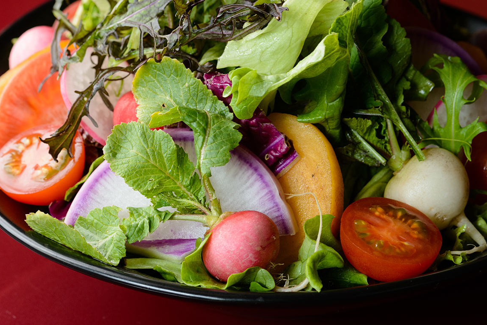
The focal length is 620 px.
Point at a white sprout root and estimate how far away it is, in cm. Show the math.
Pixel: (316, 248)
Edges: (291, 291), (315, 195)
Apparent size = √((315 − 291)² + (291 − 195)²) = 99 px
Actual size ≈ 2.8 cm
Distance = focal length × actual size / apparent size = 620 × 2.8 / 99 = 17.5 cm
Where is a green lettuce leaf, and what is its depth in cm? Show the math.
Pixel: (268, 84)
Edges: (231, 99), (344, 48)
Apparent size = √((344 − 231)² + (99 − 48)²) = 124 px
Actual size ≈ 3.7 cm
Distance = focal length × actual size / apparent size = 620 × 3.7 / 124 = 18.5 cm
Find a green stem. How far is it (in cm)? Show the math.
Pixel: (388, 105)
Edges: (354, 45), (421, 160)
Apparent size = √((421 − 354)² + (160 − 45)²) = 133 px
Actual size ≈ 4.4 cm
Distance = focal length × actual size / apparent size = 620 × 4.4 / 133 = 20.5 cm
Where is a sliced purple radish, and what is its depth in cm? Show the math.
Pixel: (224, 179)
Edges: (75, 198), (281, 190)
Apparent size = √((281 − 75)² + (198 − 190)²) = 206 px
Actual size ≈ 6.5 cm
Distance = focal length × actual size / apparent size = 620 × 6.5 / 206 = 19.6 cm
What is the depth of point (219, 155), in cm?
18.2
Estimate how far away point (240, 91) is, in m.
0.183
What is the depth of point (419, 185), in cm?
20.1
